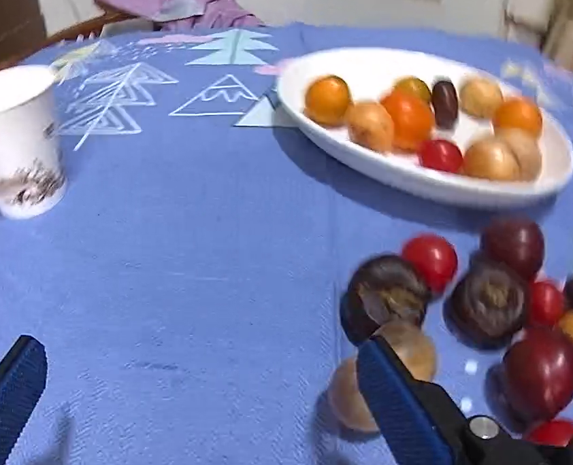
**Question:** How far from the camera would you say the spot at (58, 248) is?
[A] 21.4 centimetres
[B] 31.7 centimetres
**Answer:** A

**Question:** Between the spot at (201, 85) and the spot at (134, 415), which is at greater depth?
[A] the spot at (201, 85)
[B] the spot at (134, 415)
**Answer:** A

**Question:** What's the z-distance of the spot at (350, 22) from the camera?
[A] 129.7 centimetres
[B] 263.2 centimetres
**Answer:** A

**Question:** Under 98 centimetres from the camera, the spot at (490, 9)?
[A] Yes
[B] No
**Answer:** B

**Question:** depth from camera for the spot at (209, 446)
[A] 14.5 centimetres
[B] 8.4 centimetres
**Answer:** A

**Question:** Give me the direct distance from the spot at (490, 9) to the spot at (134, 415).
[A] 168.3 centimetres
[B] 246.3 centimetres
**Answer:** A

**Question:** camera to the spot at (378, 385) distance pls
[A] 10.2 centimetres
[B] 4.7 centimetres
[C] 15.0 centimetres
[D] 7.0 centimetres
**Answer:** A

